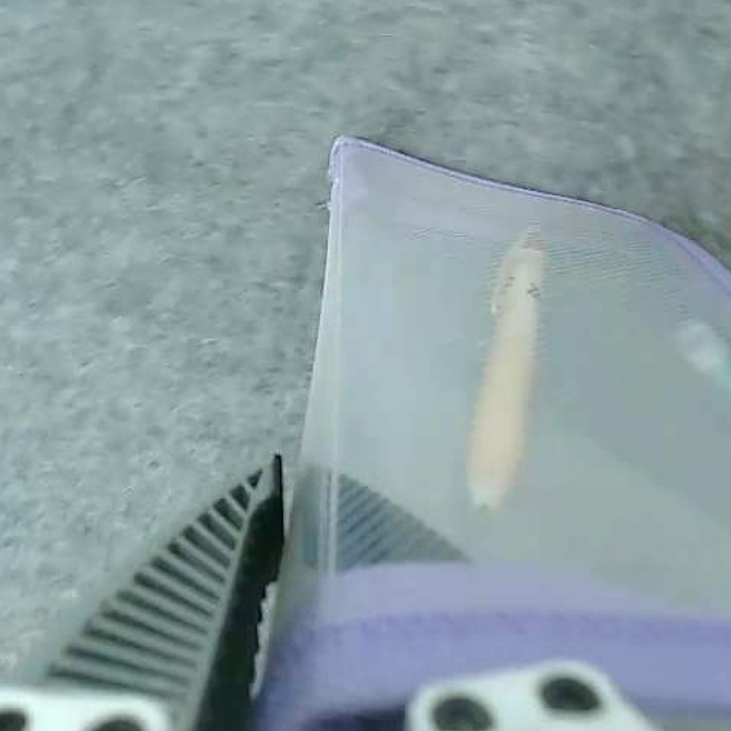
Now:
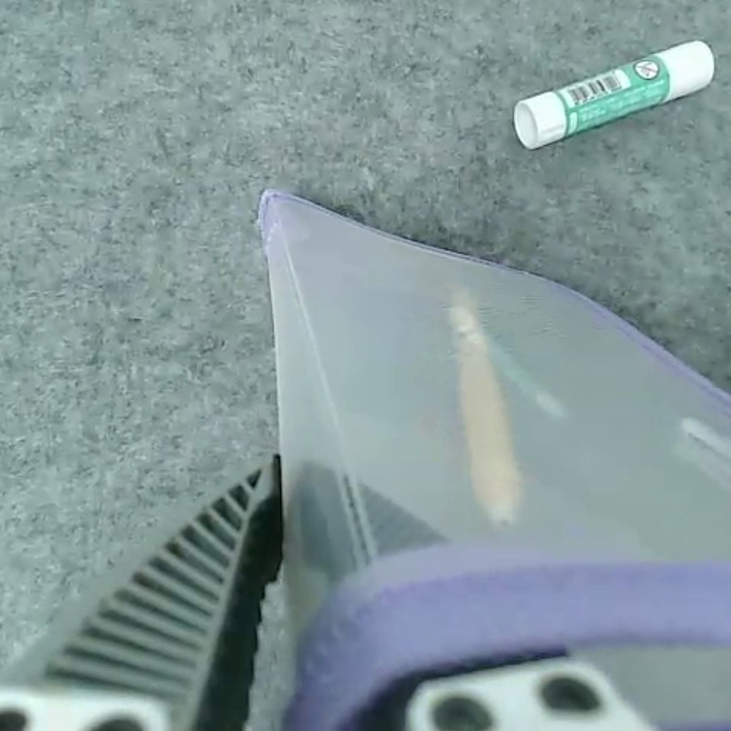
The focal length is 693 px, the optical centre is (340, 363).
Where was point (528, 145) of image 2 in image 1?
out of view
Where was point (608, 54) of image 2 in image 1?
out of view
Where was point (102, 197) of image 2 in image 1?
[340, 110]
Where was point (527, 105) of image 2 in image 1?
out of view
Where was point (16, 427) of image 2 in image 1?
[208, 327]
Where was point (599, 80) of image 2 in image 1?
out of view
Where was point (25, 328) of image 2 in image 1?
[236, 230]
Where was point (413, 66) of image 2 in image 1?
[708, 33]
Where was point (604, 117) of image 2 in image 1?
out of view
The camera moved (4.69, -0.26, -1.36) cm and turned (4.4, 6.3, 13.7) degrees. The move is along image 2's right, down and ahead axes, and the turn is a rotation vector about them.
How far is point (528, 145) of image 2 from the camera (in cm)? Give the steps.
In image 1: out of view, so can't triangulate
Depth by eye ≈ 29.3 cm
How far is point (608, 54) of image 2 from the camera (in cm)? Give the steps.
In image 1: out of view, so can't triangulate
Depth by eye ≈ 30.4 cm
